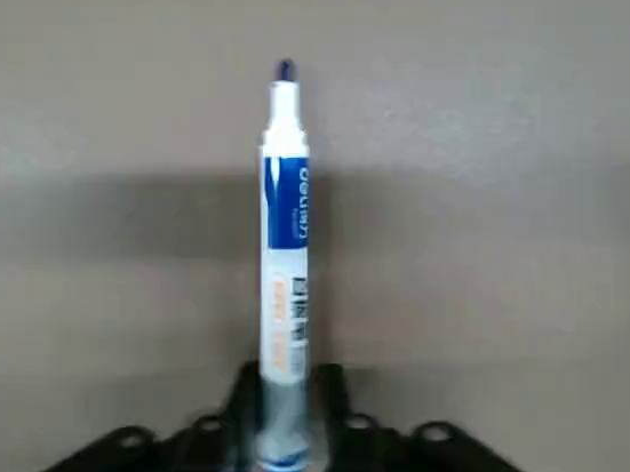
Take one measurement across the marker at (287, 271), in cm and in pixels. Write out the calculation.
True span ≈ 1.5 cm
Edges: (259, 271), (307, 271)
Span in the image = 307 − 259 = 48 px
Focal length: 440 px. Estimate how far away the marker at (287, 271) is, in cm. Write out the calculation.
Depth = focal length × true span / span in the image = 440 × 1.5 / 48 = 13.8 cm
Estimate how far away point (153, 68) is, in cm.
14.4
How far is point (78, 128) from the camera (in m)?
0.15
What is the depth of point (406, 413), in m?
0.15
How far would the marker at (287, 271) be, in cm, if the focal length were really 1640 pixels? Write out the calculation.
Depth = focal length × true span / span in the image = 1640 × 1.5 / 48 = 51.2 cm
